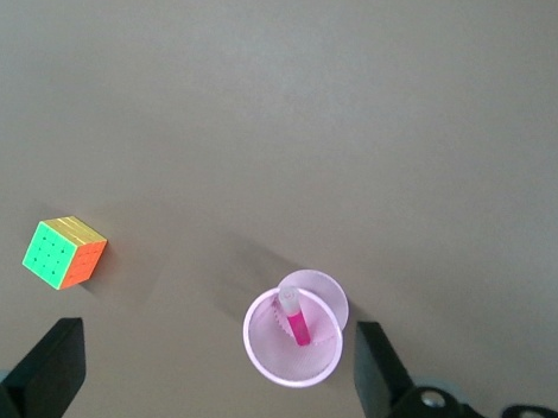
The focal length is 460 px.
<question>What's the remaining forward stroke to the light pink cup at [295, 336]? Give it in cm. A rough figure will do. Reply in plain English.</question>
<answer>The forward offset of the light pink cup at [295, 336] from the gripper's fingertips along the gripper's pointing direction is 30 centimeters.</answer>
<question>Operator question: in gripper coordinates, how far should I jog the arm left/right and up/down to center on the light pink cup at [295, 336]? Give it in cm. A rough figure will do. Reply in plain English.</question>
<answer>The in-plane displacement from the gripper axis to the light pink cup at [295, 336] amounts to 6 centimeters right and 13 centimeters down.</answer>
